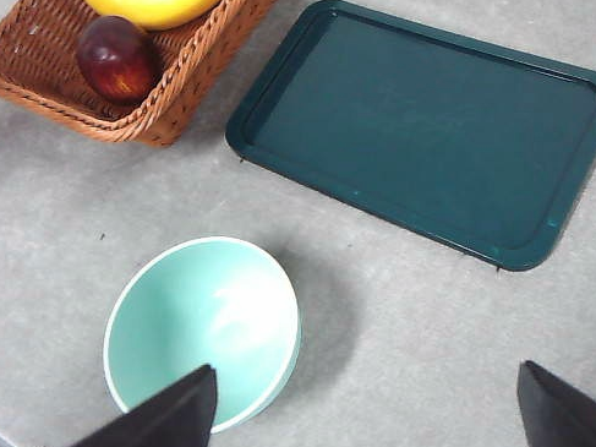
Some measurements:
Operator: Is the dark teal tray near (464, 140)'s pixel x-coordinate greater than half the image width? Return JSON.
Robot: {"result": "yes"}
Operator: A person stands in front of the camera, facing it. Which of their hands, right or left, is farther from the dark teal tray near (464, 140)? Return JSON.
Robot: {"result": "right"}
